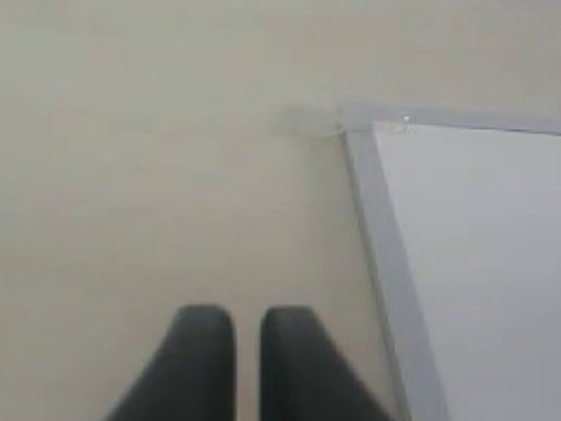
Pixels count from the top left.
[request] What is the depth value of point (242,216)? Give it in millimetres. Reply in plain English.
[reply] Point (242,216) is at a depth of 457 mm.
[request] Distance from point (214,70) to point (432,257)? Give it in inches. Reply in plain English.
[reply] A string stretched from point (432,257) to point (214,70) would measure 7 in.
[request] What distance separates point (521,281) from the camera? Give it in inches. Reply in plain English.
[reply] The distance between the lens and point (521,281) is 17 in.
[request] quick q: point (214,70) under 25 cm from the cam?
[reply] Nope.
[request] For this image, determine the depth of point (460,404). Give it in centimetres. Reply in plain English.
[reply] The camera is separated from point (460,404) by 38 cm.
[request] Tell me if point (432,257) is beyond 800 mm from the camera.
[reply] Nope.
